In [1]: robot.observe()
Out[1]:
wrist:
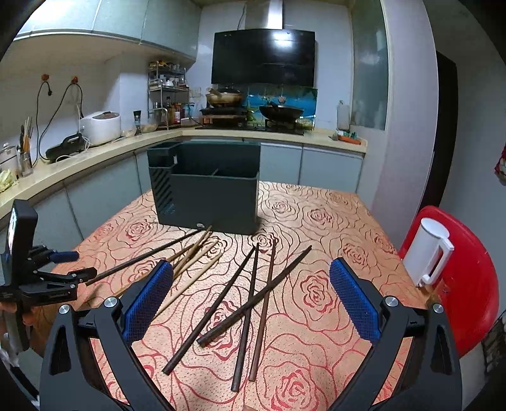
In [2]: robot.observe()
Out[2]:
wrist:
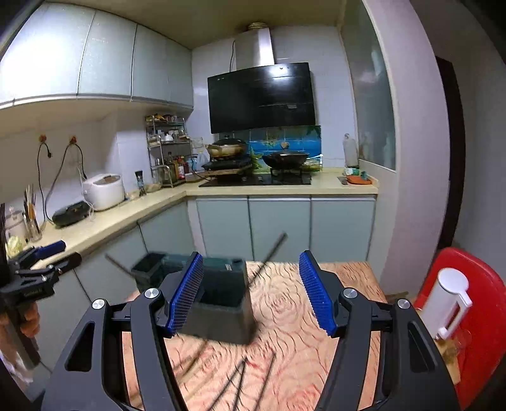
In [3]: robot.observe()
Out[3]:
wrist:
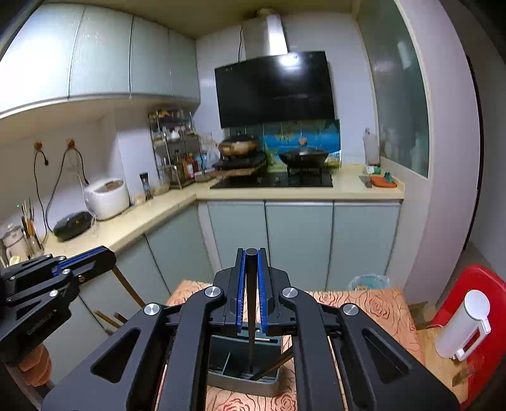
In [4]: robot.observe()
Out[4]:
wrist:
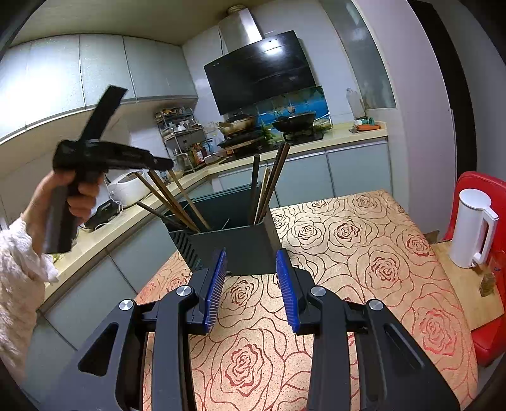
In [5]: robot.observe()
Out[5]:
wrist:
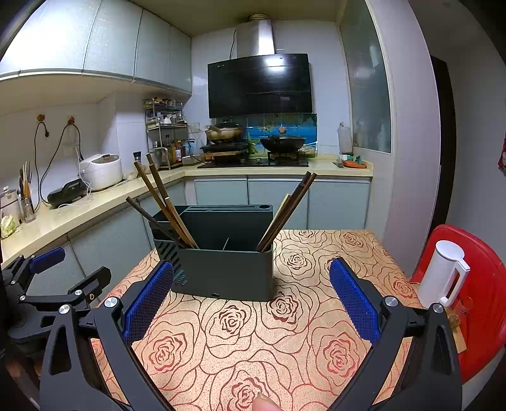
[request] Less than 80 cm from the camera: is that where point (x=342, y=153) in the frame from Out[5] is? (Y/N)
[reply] N
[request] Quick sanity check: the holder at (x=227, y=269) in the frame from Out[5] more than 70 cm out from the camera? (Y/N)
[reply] N
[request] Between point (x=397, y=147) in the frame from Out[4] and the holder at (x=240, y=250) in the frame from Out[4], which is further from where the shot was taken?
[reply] point (x=397, y=147) in the frame from Out[4]
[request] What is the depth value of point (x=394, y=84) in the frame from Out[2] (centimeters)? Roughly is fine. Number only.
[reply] 51
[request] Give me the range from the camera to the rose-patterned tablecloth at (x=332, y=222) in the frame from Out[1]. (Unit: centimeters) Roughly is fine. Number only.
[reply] 42
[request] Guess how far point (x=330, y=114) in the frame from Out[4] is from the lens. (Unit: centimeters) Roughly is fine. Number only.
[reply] 135
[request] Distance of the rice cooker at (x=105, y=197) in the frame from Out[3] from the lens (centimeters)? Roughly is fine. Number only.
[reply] 84
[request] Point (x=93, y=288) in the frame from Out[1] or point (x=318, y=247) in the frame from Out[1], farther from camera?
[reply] point (x=318, y=247) in the frame from Out[1]
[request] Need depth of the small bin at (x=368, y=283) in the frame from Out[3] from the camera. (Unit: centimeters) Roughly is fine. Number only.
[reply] 93
